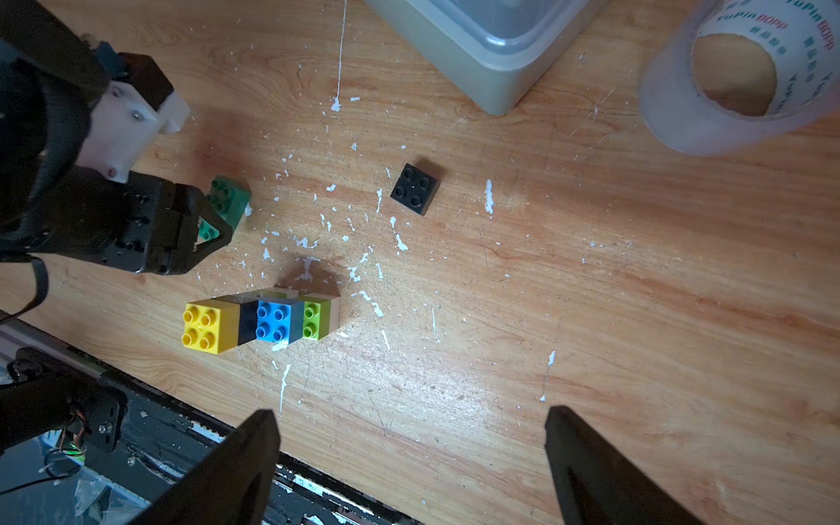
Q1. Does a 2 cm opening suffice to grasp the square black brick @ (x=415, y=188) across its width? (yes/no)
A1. no

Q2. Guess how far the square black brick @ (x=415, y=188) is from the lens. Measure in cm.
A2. 25.7

